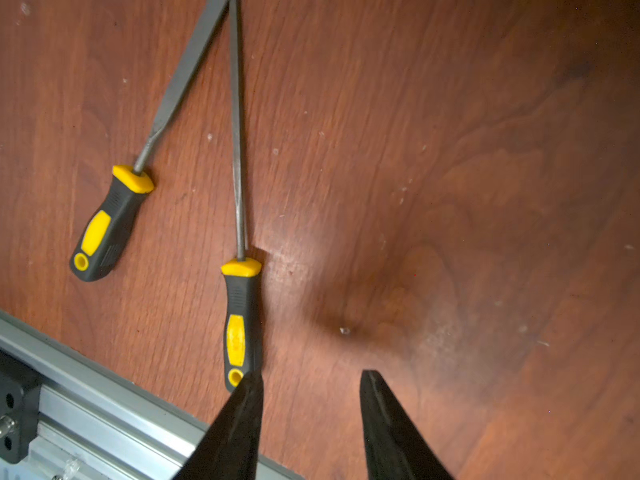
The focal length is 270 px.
what is distance of point column 141, row 21 to the camera
Round it. Answer: Roughly 12 centimetres.
Find the real distance, not the image one, between point column 180, row 297 and point column 73, row 141. Round it. Answer: Roughly 9 centimetres.
what depth is point column 291, row 214 at
Round it. Answer: Roughly 12 centimetres.
Along the viewing direction, how far away is point column 375, row 87? Round it. Answer: Roughly 10 centimetres.
Depth of point column 73, row 141 from the viewer? Round it. Answer: Roughly 13 centimetres.
